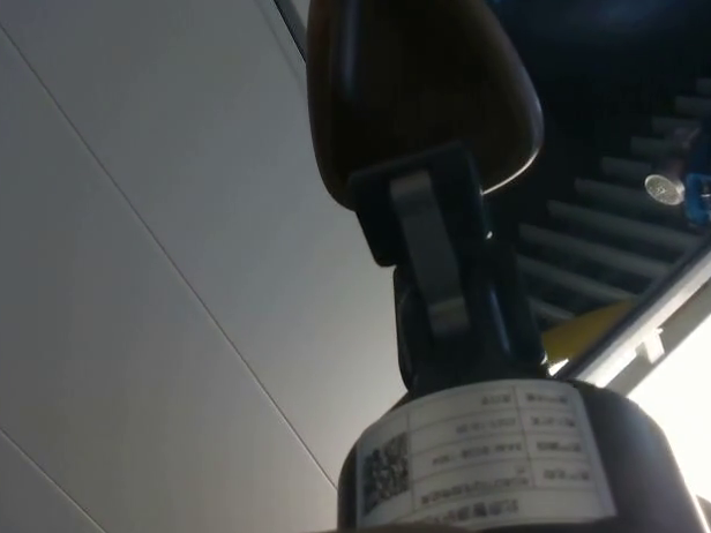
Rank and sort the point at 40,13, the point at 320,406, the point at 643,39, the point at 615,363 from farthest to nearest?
the point at 643,39
the point at 615,363
the point at 320,406
the point at 40,13

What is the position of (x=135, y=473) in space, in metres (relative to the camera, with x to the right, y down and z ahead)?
(-0.431, 0.407, 1.379)

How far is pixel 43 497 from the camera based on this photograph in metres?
1.298

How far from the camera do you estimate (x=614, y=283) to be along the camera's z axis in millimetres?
2640

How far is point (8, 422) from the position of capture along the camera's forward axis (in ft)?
4.051

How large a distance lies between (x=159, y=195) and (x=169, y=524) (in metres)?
0.684

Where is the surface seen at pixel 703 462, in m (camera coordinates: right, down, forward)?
(0.874, 0.492, 1.771)

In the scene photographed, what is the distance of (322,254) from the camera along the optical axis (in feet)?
4.801

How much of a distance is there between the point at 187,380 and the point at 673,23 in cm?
261.0

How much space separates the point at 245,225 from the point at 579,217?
192.5cm

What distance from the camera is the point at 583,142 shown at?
3083mm

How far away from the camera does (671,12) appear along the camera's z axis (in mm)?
2949

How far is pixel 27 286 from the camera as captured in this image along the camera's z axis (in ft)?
3.919

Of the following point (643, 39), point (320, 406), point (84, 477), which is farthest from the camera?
point (643, 39)

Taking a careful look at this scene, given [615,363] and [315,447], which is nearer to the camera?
[315,447]

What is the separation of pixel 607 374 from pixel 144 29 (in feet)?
4.326

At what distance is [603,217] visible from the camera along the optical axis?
281.3 centimetres

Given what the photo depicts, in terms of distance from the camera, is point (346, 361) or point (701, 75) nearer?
point (346, 361)

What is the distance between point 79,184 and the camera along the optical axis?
119.0 centimetres

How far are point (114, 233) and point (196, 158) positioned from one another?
196 millimetres

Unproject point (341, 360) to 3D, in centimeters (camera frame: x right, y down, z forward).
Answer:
(-3.2, 20.9, 155.3)

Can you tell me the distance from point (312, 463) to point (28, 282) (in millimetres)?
741

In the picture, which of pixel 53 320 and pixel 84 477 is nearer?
pixel 53 320
